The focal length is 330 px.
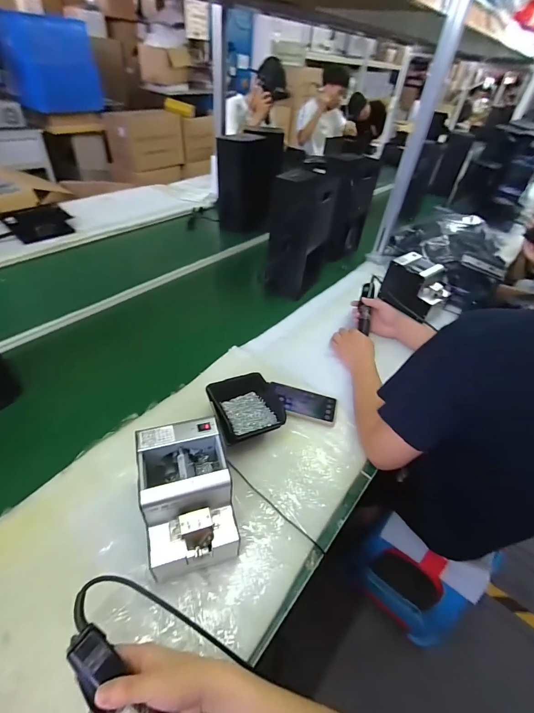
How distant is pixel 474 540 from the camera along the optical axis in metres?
0.784

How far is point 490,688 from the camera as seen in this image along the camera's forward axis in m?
1.183

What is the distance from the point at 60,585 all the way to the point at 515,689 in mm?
1564

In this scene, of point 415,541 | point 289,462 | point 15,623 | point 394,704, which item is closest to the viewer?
point 15,623

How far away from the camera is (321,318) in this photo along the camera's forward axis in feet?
3.290

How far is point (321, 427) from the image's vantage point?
2.451 feet

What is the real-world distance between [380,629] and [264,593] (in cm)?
90.1

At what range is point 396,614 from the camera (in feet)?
3.428

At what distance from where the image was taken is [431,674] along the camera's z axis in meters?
1.031

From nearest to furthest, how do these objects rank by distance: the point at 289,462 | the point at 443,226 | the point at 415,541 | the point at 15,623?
the point at 15,623
the point at 289,462
the point at 415,541
the point at 443,226

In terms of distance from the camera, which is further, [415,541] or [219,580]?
[415,541]

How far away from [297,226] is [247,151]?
0.563m

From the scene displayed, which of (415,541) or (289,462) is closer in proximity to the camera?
(289,462)

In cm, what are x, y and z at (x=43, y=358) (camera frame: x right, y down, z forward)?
(-51.1, 0.4, 76.0)

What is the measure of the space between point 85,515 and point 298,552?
355mm

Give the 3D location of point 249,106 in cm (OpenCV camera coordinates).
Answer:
(-10.7, -155.8, 207.8)

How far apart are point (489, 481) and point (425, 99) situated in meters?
1.139

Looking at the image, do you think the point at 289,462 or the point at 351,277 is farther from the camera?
the point at 351,277

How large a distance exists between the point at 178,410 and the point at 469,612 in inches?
54.43

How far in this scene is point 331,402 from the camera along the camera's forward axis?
0.766 m

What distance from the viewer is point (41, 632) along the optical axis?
443mm

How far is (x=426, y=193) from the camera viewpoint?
74.73 inches

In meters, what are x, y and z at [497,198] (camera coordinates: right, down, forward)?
(1.424, -0.975, 2.058)
